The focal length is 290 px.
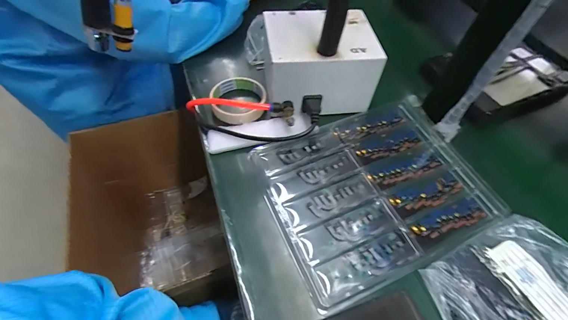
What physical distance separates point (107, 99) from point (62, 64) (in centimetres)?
10.4

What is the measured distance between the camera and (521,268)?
1.039 feet

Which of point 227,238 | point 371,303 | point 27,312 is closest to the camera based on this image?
point 27,312

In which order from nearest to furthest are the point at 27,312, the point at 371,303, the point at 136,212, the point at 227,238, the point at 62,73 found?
the point at 27,312, the point at 371,303, the point at 227,238, the point at 62,73, the point at 136,212

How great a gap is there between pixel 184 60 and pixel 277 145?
272 millimetres

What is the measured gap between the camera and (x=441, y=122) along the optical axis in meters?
0.438

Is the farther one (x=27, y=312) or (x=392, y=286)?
(x=392, y=286)

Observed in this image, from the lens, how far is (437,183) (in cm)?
40.1

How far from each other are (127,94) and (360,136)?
0.523 m

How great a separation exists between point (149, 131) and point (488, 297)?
740mm

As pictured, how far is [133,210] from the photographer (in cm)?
90.7

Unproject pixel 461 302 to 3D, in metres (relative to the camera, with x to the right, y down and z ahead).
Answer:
(0.185, 0.149, 0.306)

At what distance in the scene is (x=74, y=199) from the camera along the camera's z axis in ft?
2.600

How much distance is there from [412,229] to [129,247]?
0.897m

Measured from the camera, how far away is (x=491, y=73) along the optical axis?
0.368 meters

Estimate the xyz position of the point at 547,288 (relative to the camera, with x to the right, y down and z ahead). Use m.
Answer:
(0.271, 0.133, 0.302)

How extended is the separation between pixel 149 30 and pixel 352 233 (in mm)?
445

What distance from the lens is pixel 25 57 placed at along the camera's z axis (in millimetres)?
541

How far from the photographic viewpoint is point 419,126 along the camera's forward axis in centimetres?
46.1

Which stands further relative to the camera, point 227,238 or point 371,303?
point 227,238

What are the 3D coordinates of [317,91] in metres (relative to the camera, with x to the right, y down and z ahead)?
(0.050, -0.101, 0.431)

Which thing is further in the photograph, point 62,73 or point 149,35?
point 62,73

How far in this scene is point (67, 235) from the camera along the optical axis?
823mm
